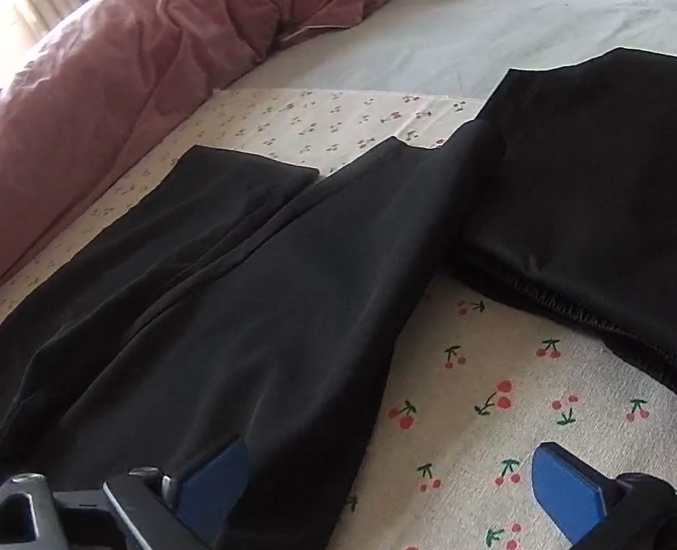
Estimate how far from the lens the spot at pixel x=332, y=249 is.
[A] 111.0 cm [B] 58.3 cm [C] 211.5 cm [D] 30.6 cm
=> D
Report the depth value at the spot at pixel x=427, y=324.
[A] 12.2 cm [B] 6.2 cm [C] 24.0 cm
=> C
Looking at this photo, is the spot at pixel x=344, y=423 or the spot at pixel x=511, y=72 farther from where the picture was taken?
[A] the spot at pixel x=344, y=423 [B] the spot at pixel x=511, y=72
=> B
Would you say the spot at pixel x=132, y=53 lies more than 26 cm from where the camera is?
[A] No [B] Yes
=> B
